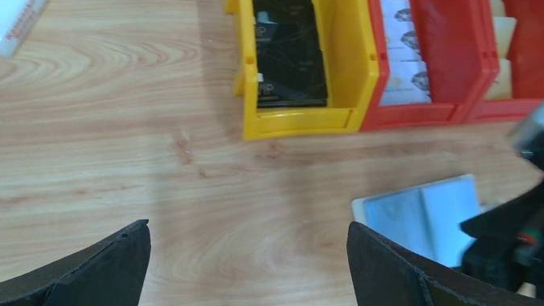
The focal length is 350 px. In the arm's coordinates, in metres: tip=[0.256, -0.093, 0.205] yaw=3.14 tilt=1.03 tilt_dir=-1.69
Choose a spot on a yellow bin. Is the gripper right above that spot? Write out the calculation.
Yellow bin: at (342, 10)
Spot straight below the gripper: (210, 229)
Gap right in the image ~ 0.119 m
Gap up in the image ~ 0.212 m
Image right, in the arm's axes = (cos(yaw), sin(yaw)) = (cos(3.14), sin(3.14)) = (-1.000, 0.002)
Image up, in the arm's axes = (-sin(yaw), cos(yaw)) = (-0.002, -1.000)
Move = gap right * image right + gap up * image up = 0.119 * (-1.000, 0.002) + 0.212 * (-0.002, -1.000) = (-0.119, -0.212) m
Target = tip + move = (0.256, -0.093) + (-0.119, -0.212) = (0.137, -0.305) m
Distance to move = sqrt((-0.119)**2 + (-0.212)**2) = 0.243 m
Lined up (within 0.02 m)? 0.243 >= 0.02, so no
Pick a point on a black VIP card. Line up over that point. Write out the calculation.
Black VIP card: at (293, 85)
Spot straight below the gripper: (210, 229)
Gap right in the image ~ 0.081 m
Gap up in the image ~ 0.149 m
Image right, in the arm's axes = (cos(yaw), sin(yaw)) = (cos(3.14), sin(3.14)) = (-1.000, 0.002)
Image up, in the arm's axes = (-sin(yaw), cos(yaw)) = (-0.002, -1.000)
Move = gap right * image right + gap up * image up = 0.081 * (-1.000, 0.002) + 0.149 * (-0.002, -1.000) = (-0.081, -0.149) m
Target = tip + move = (0.256, -0.093) + (-0.081, -0.149) = (0.175, -0.242) m
Distance to move = sqrt((-0.081)**2 + (-0.149)**2) = 0.170 m
Lined up to begin with (within 0.02 m)? 0.170 >= 0.02, so no
